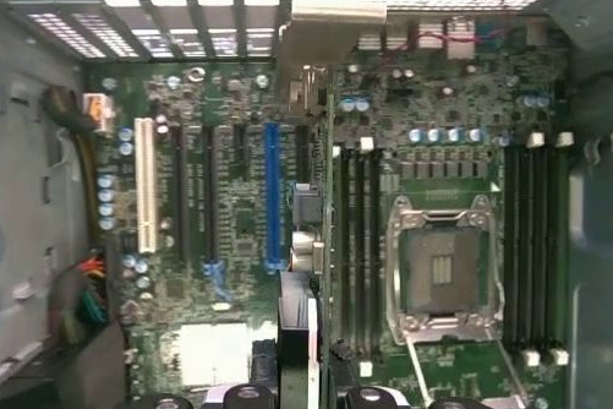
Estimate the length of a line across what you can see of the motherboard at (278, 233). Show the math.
Real size: about 30.8 cm
Edge pixels: (108, 238), (565, 226)
Size in pixels = sqrt((565 - 108)^2 + (238 - 226)^2) = 457 px
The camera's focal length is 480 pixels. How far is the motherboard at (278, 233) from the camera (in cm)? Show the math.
Depth = focal length * real size / size in pixels = 480 * 30.8 / 457 = 32.4 cm
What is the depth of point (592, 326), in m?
0.310
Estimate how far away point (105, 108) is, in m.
0.293
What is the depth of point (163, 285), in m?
0.316
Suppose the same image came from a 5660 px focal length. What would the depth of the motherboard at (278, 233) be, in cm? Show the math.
Depth = focal length * real size / size in pixels = 5660 * 30.8 / 457 = 381.5 cm
